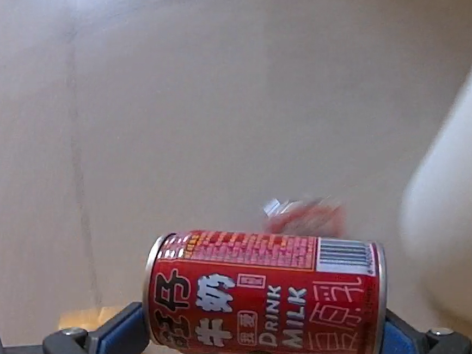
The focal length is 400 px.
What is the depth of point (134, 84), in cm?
53.6
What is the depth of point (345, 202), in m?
0.456
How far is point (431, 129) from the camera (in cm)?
46.4
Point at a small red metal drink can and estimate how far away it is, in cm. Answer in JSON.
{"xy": [266, 300], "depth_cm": 12.5}
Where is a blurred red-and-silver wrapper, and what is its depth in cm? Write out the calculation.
Location: (304, 214)
Opposite edges: (265, 215), (343, 219)
Apparent size = √((343 - 265)² + (219 - 215)²) = 78 px
True size ≈ 8.9 cm
Distance from the camera = focal length · true size / apparent size = 400 · 8.9 / 78 = 45.6 cm
